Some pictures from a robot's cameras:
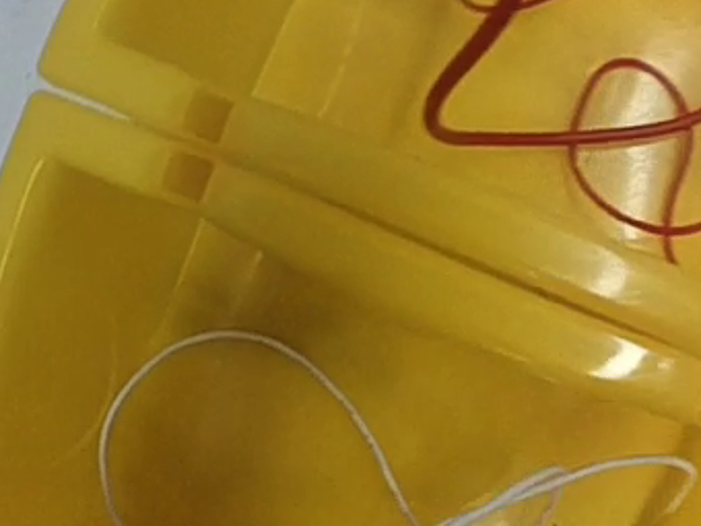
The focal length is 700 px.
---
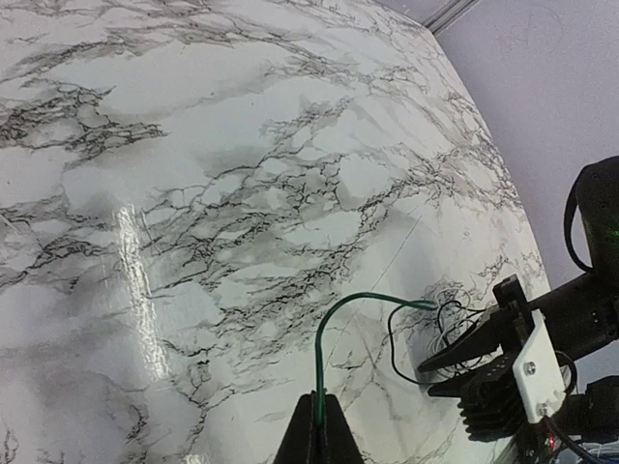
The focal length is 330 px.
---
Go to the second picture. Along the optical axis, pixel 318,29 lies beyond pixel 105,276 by 18.6 centimetres.
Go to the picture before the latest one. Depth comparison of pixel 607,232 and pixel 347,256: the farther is pixel 607,232.
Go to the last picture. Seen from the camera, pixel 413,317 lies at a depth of 26.4 centimetres.
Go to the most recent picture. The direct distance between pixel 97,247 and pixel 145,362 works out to 6.8 centimetres.
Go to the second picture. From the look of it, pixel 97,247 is 15.4 centimetres from the camera.
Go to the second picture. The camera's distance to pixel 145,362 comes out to 15.0 centimetres.
